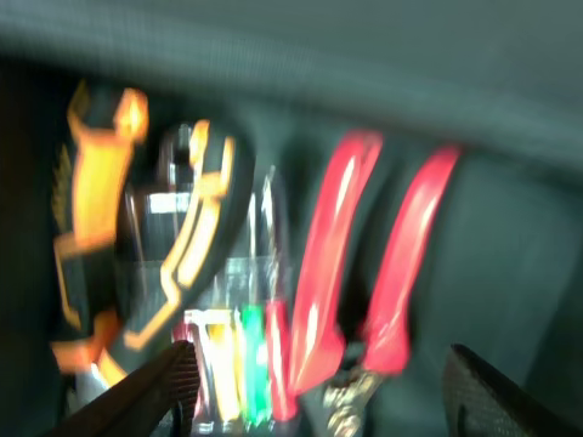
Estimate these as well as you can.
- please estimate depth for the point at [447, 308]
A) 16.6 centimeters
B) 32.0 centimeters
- A) 16.6 centimeters
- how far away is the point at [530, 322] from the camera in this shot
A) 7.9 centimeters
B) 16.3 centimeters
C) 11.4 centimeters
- B) 16.3 centimeters
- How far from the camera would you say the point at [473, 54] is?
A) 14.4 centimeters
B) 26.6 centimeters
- A) 14.4 centimeters
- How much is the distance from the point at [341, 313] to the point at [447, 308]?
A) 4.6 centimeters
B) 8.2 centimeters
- A) 4.6 centimeters
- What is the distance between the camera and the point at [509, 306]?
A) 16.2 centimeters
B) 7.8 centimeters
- A) 16.2 centimeters
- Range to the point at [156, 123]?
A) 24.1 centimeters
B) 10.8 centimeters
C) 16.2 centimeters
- C) 16.2 centimeters
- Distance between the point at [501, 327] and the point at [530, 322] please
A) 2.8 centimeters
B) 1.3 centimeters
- B) 1.3 centimeters
